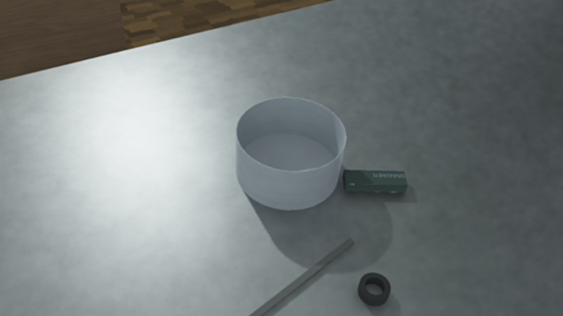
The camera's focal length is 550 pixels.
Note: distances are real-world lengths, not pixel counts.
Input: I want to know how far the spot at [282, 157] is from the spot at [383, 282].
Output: 329 millimetres.
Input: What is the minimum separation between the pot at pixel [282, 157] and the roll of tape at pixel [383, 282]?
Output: 173 millimetres.
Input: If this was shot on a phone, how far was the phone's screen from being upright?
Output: 45 degrees.
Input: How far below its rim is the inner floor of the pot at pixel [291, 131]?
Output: 95 millimetres.
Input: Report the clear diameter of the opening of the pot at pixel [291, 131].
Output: 198 millimetres.
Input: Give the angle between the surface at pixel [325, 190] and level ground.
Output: 89 degrees.
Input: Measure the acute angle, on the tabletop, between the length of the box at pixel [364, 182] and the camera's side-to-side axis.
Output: 2 degrees.
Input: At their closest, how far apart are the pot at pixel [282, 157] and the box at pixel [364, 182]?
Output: 8 millimetres.
